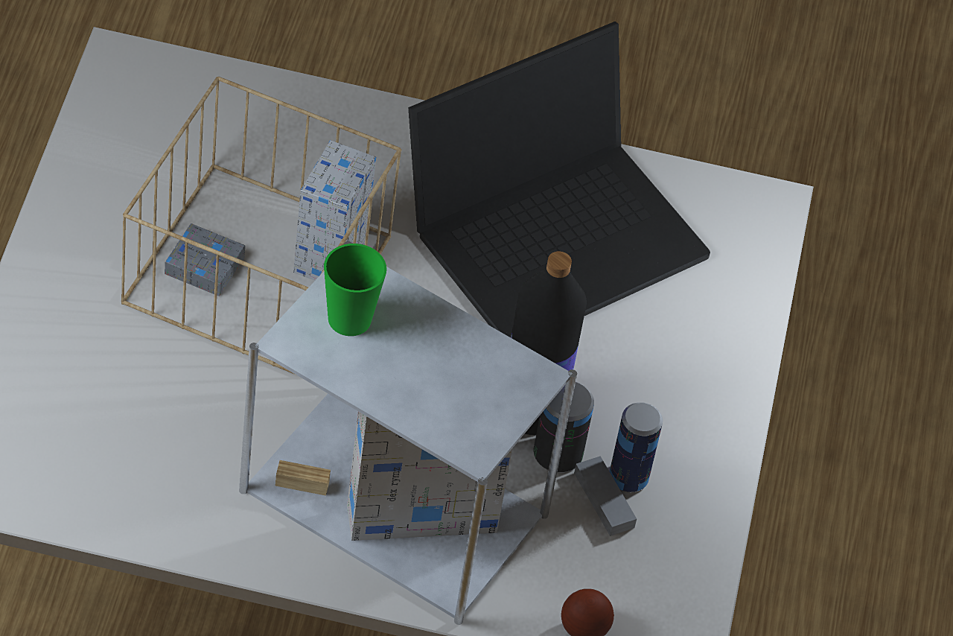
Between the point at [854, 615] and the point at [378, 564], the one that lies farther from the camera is the point at [854, 615].
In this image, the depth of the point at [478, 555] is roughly 4.09 m.
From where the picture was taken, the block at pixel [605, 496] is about 4.15 m away.
